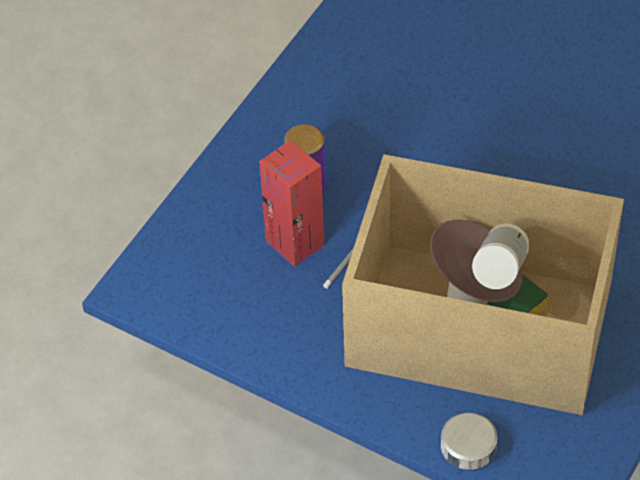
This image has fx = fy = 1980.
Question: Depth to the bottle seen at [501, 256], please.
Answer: 9.7 ft

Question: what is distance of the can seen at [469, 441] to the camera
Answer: 9.8 ft

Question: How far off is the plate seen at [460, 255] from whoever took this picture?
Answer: 10.2 ft

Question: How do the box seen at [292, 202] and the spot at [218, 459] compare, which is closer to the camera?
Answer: The box seen at [292, 202]

